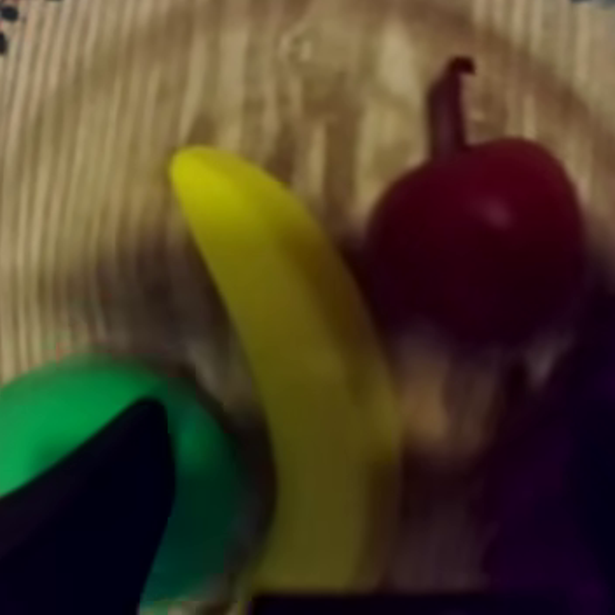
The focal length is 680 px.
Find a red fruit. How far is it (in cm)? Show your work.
Pixel: (476, 231)
Edges: (439, 328), (528, 140)
Size in the image = sqrt((528 - 439)^2 + (328 - 140)^2) = 208 px
True size ≈ 5.0 cm
Distance = focal length * true size / size in the image = 680 * 5.0 / 208 = 16.3 cm
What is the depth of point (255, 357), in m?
0.163
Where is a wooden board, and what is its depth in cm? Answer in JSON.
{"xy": [103, 62], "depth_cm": 19.0}
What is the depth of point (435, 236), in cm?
15.3
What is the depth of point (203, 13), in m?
0.188
